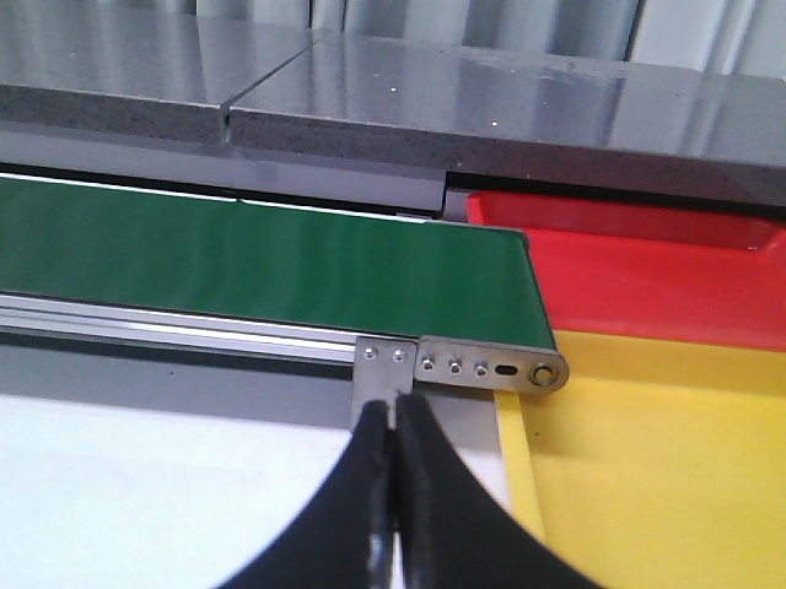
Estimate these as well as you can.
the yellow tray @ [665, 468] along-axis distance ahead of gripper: 0.191 meters
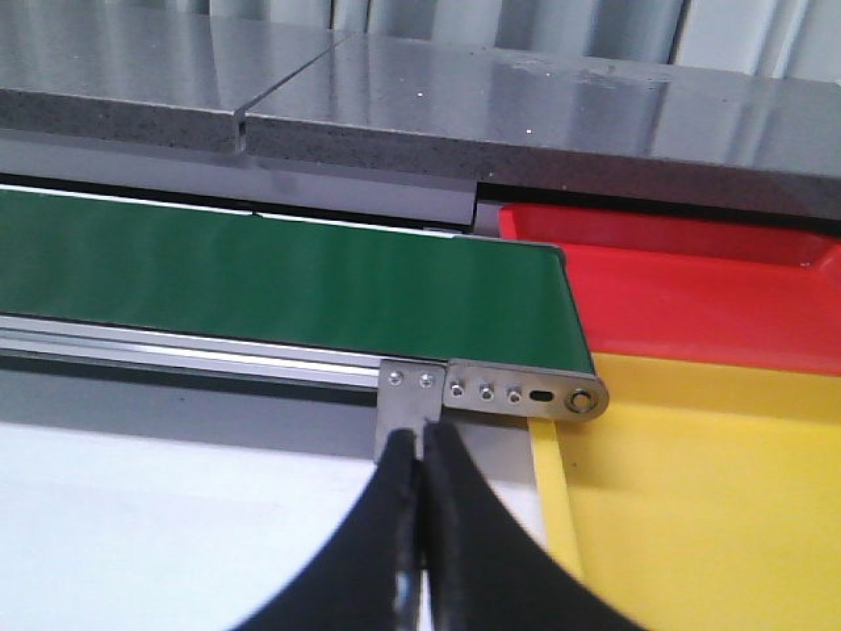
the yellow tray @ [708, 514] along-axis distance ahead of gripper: 0.181 meters
